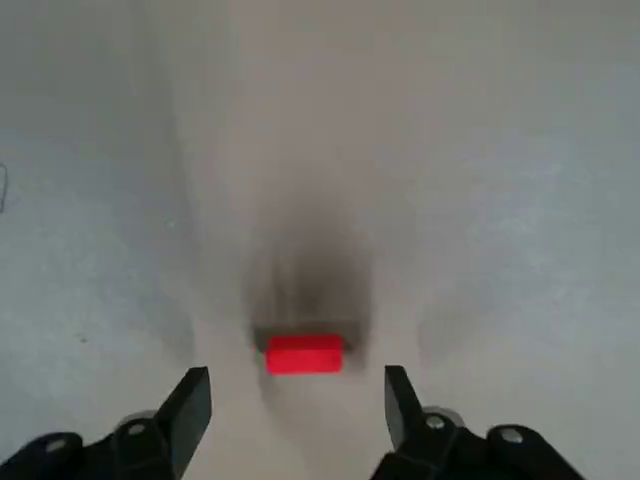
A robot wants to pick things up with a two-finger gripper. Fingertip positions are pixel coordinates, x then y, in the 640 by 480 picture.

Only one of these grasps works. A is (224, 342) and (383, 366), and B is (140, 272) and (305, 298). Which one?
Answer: A

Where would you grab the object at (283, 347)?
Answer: [[302, 316], [306, 386]]

